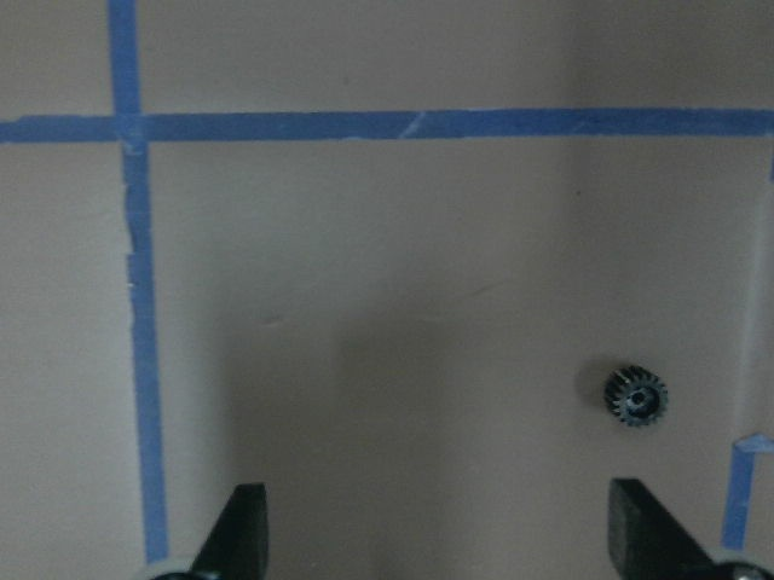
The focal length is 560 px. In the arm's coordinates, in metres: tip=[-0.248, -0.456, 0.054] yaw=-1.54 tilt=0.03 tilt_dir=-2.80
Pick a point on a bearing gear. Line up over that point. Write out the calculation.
Bearing gear: pixel (635, 393)
Going straight down, the gripper lands at: (420, 412)
Error right in the image ≈ 0.083 m
Error up in the image ≈ 0.008 m
Image right, in the arm's axes = (cos(yaw), sin(yaw)) = (cos(-1.54), sin(-1.54)) = (0.031, -1.000)
Image up, in the arm's axes = (-sin(yaw), cos(yaw)) = (1.000, 0.031)
Move = error right × image right + error up × image up = 0.083 × (0.031, -1.000) + 0.008 × (1.000, 0.031) = (0.011, -0.083) m
Goal = tip + move = (-0.248, -0.456) + (0.011, -0.083) = (-0.237, -0.539) m
Length of the move = √(0.011² + (-0.083)²) = 0.084 m
Lined up already (within 0.02 m)? 0.084 ≥ 0.02, so no
